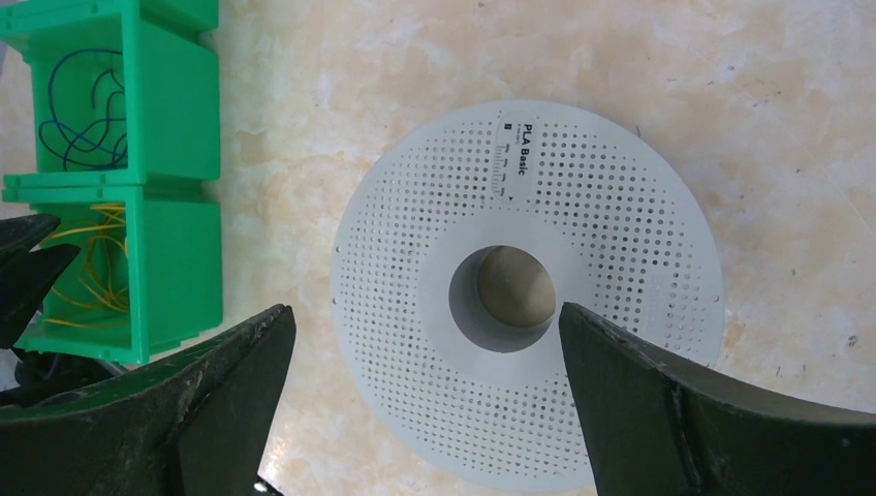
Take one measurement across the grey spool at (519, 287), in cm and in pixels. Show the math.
True span ≈ 19.6 cm
Edges: (385, 420), (655, 153)
Span in the image = sqrt((655 - 385)^2 + (420 - 153)^2) = 380 px
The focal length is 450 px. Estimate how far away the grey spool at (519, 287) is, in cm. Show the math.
Depth = focal length * true span / span in the image = 450 * 19.6 / 380 = 23.2 cm
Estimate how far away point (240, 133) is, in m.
0.357
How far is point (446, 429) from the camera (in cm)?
23.9
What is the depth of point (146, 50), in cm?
29.6
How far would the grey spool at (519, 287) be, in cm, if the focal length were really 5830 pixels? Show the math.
Depth = focal length * true span / span in the image = 5830 * 19.6 / 380 = 300.7 cm
